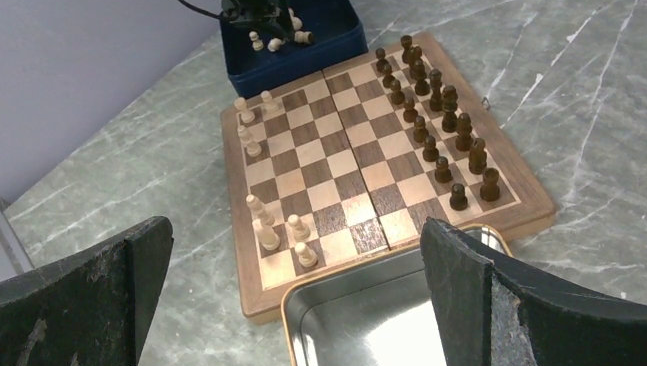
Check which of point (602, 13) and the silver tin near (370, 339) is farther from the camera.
Point (602, 13).

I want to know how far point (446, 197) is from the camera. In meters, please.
0.402m.

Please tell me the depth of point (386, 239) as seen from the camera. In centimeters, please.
39.5cm.

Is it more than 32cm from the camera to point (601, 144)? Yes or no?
Yes.

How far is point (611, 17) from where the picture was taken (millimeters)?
509mm.

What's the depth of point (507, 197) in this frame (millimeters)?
386mm.

